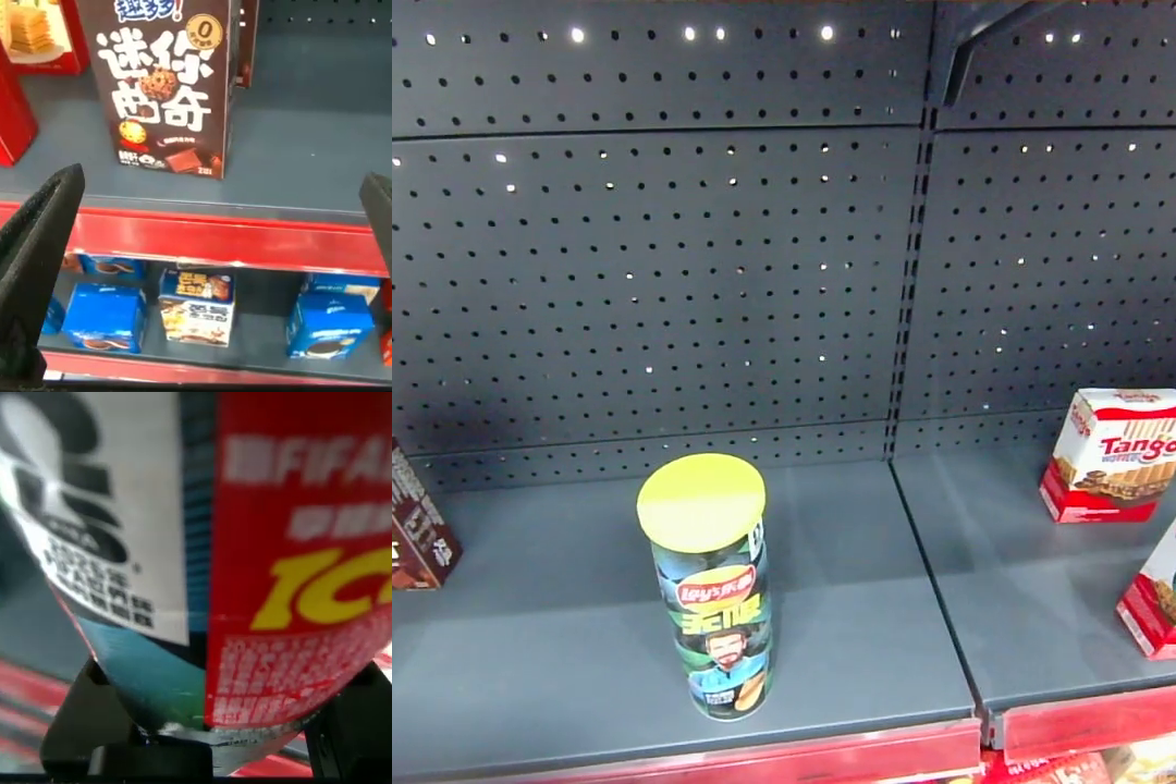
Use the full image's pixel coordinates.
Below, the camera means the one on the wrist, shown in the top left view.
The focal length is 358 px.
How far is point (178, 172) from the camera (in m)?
0.274
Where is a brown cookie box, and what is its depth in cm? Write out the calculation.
Position in the image: (167, 82)
Endpoints: (98, 89), (231, 89)
Size in the image = 231 - 98 = 133 px
Physical size ≈ 8.5 cm
Depth = focal length · physical size / size in the image = 358 · 8.5 / 133 = 22.9 cm
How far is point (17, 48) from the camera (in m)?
0.354
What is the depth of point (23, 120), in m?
0.288
